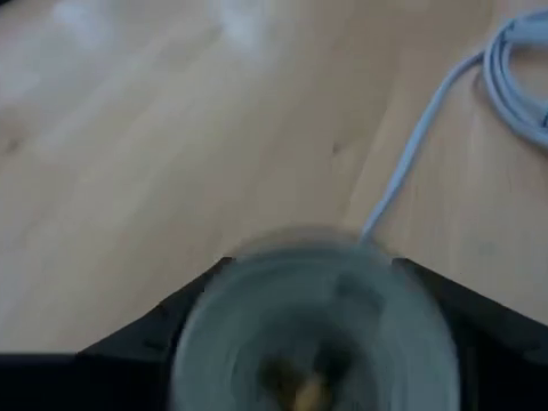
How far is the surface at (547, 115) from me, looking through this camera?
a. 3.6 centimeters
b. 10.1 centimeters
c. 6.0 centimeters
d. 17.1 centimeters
d
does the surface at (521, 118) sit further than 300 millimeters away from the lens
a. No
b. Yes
a
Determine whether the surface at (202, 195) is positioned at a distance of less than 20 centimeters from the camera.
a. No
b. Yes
b
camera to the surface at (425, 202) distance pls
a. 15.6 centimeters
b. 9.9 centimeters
a
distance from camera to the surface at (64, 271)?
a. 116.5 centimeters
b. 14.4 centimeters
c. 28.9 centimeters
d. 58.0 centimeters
b
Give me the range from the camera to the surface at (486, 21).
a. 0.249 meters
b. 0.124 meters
a
